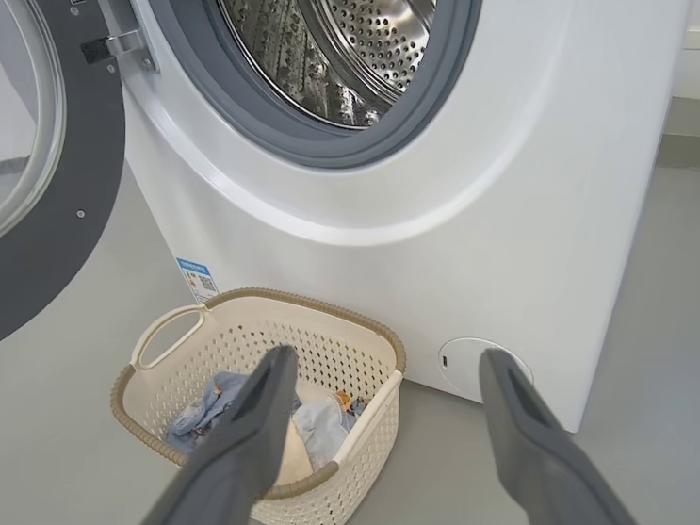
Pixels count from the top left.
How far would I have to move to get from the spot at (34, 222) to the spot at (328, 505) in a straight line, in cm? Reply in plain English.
From the spot at (34, 222) to the spot at (328, 505) it is 37.8 cm.
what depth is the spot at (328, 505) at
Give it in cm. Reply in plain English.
The spot at (328, 505) appears at a camera distance of 38.9 cm.
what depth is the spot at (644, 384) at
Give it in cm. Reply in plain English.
Relative to the camera, the spot at (644, 384) sits at a depth of 53.5 cm.
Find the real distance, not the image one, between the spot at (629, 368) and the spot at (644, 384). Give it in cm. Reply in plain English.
The real-world distance between the spot at (629, 368) and the spot at (644, 384) is approximately 2.6 cm.
